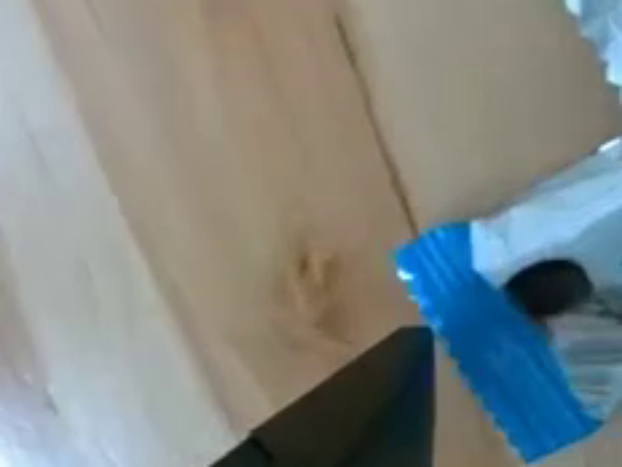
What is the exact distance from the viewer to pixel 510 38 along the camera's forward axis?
101 millimetres

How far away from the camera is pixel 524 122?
0.340 ft

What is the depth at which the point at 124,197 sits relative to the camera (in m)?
0.13

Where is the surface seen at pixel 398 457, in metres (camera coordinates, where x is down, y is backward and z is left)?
(0.021, -0.083, -0.009)

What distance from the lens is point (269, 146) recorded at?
11.8cm

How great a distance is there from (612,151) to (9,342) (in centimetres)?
9.8

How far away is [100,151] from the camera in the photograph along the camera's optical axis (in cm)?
12.8

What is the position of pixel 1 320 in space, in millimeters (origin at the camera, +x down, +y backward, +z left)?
(13, -145, 45)

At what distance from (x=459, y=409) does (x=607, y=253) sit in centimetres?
3.9

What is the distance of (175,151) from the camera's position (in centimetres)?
12.4

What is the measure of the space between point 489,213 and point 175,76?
1.77 inches

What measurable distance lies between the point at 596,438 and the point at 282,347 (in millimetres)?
46

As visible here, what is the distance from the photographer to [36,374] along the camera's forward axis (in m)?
0.15

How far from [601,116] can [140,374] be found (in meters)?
0.08

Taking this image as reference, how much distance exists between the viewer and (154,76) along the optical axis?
12.1cm

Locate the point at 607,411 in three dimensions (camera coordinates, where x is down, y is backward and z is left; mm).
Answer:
(22, -100, -35)

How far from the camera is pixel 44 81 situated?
0.420 feet
